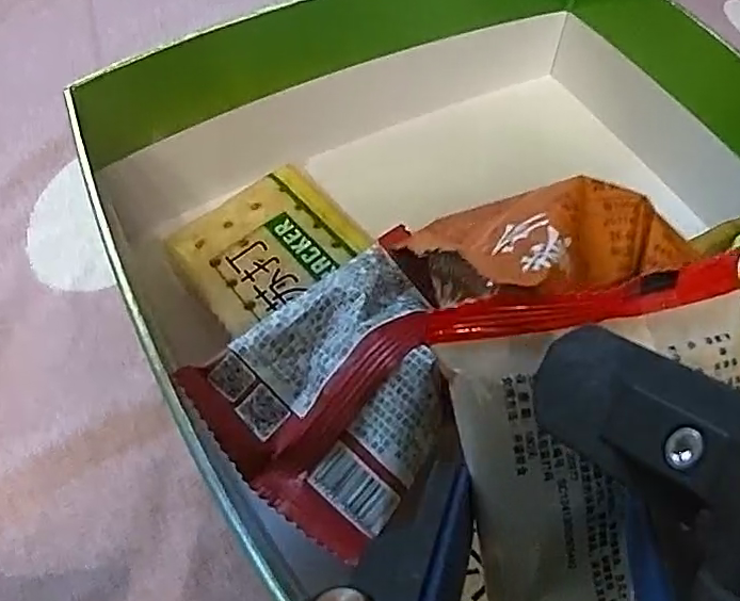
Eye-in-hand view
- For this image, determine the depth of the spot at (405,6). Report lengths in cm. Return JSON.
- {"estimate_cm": 21.1}
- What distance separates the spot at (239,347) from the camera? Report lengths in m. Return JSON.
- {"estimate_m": 0.161}
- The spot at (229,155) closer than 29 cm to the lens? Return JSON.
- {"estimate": true}
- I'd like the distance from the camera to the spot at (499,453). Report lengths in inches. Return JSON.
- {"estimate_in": 4.6}
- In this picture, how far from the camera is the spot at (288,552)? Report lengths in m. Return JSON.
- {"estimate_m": 0.164}
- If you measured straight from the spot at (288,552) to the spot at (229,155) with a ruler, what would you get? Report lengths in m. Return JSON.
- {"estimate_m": 0.130}
